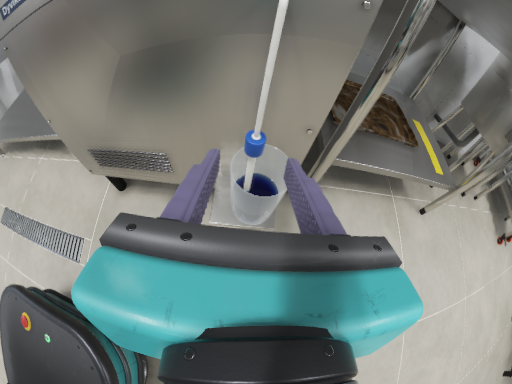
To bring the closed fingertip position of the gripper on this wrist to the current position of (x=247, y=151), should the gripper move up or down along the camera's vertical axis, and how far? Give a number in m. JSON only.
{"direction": "up", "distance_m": 0.026}

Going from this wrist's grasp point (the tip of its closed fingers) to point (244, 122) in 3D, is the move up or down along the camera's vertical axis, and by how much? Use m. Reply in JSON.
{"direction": "up", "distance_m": 0.084}

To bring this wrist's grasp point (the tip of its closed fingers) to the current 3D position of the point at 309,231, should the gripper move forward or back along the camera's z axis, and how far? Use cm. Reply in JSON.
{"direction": "back", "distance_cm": 8.6}

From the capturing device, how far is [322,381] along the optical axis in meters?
0.028

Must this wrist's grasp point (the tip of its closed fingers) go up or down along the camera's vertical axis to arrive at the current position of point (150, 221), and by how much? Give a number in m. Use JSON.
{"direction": "down", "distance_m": 0.041}

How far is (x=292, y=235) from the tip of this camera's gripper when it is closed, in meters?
0.135

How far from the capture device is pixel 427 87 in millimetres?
777

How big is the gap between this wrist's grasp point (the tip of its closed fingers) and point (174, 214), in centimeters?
12.3

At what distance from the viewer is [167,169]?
0.458 metres

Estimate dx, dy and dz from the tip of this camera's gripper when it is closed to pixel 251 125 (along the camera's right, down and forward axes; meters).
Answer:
(-0.004, -0.081, 0.114)

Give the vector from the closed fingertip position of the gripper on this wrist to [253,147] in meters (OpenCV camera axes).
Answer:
(0.000, -0.029, 0.052)

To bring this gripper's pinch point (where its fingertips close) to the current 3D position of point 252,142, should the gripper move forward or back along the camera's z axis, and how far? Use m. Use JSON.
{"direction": "forward", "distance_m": 0.047}

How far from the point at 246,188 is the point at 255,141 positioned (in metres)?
0.139

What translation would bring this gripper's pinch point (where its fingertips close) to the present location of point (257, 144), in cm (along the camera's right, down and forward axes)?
(0.5, -3.2, 4.7)

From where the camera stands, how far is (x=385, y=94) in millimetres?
719

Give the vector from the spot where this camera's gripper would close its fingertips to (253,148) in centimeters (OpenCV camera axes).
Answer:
(0.0, -2.8, 5.3)

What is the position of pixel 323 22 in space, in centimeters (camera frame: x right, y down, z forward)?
(7.4, -18.6, 15.7)

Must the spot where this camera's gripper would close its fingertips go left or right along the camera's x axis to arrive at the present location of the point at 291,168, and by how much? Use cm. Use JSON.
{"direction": "right", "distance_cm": 3.6}

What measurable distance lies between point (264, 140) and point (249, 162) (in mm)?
56
